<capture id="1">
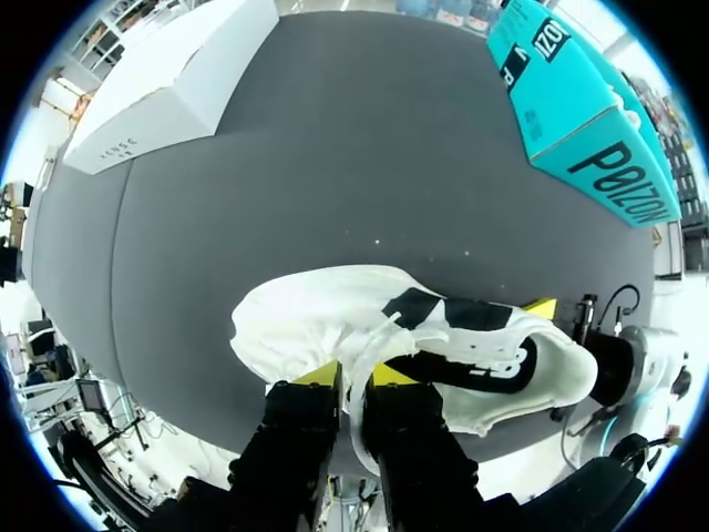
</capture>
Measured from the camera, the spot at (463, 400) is 16cm away.
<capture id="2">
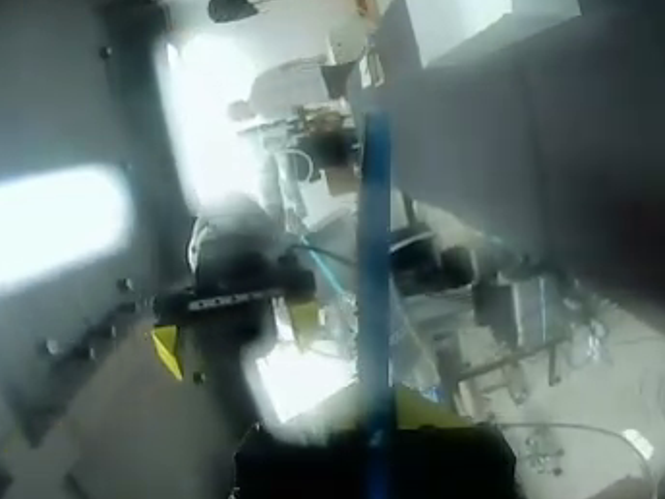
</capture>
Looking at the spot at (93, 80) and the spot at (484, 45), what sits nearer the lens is the spot at (484, 45).
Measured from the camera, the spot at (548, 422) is 241cm away.
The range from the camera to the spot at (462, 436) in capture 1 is 20cm.
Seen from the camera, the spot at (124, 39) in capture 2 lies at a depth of 394cm.
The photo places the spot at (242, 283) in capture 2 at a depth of 35cm.
